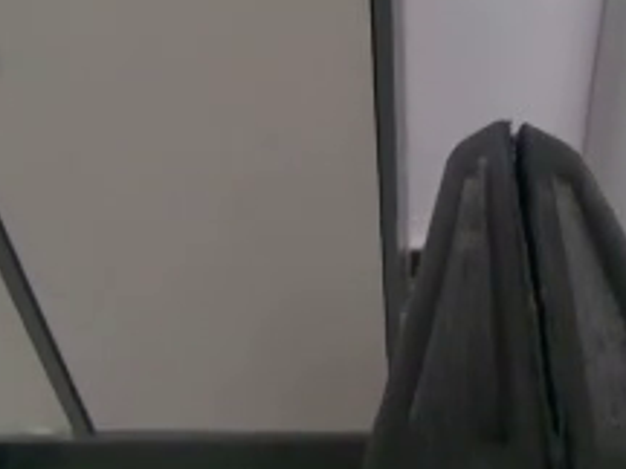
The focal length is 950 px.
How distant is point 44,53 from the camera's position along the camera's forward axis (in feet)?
1.847

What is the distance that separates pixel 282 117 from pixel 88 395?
342 millimetres

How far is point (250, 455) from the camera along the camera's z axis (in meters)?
0.942

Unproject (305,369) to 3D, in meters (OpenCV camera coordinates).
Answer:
(-0.003, 0.106, 0.756)

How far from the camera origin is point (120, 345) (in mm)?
752

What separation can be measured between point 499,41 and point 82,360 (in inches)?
17.87

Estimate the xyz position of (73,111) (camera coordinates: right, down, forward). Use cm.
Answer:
(-14.1, -7.4, 59.2)

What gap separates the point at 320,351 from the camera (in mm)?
737

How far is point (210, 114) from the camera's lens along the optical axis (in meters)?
0.583

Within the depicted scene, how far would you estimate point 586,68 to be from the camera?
0.868 meters

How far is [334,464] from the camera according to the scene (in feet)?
3.053

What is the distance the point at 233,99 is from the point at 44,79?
0.359ft

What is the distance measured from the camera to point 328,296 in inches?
27.23

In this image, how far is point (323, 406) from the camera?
0.790 metres

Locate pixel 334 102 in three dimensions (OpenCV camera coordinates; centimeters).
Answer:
(1.5, -7.8, 56.7)
